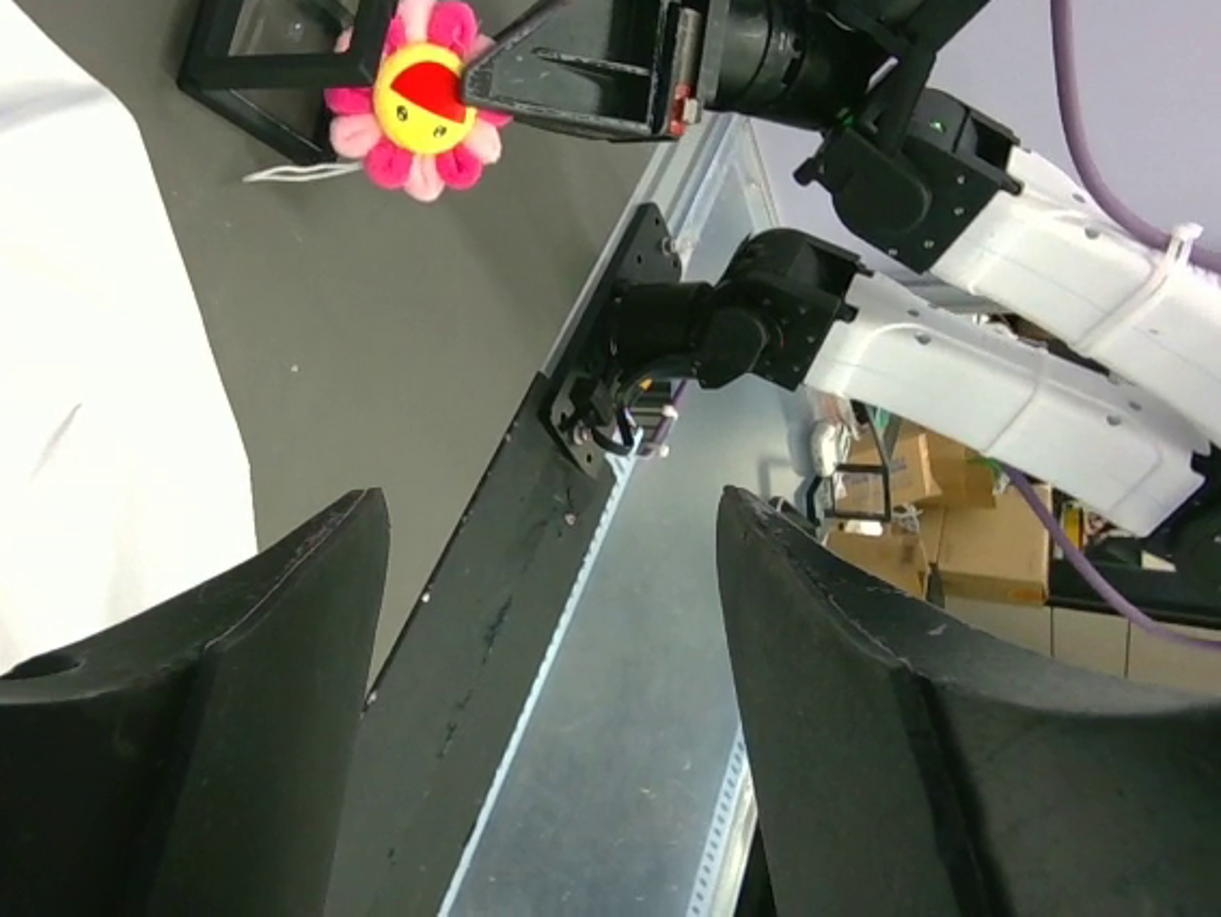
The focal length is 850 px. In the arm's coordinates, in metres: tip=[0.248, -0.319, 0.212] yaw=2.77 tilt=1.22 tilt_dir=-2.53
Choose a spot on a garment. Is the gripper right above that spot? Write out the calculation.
Garment: pixel (44, 464)
Going straight down, the gripper lands at: (49, 474)
Error right in the picture ≈ -0.001 m
Error up in the picture ≈ 0.003 m
Picture right, in the arm's axes = (cos(yaw), sin(yaw)) = (cos(2.77), sin(2.77)) = (-0.932, 0.363)
Picture up, in the arm's axes = (-sin(yaw), cos(yaw)) = (-0.363, -0.932)
Move = error right * picture right + error up * picture up = -0.001 * (-0.932, 0.363) + 0.003 * (-0.363, -0.932) = (0.000, -0.003) m
Target = tip + move = (0.248, -0.319) + (0.000, -0.003) = (0.248, -0.322) m
Distance to move = sqrt(0.000^2 + (-0.003)^2) = 0.003 m
Lined up (within 0.02 m)? 0.003 < 0.02, so yes
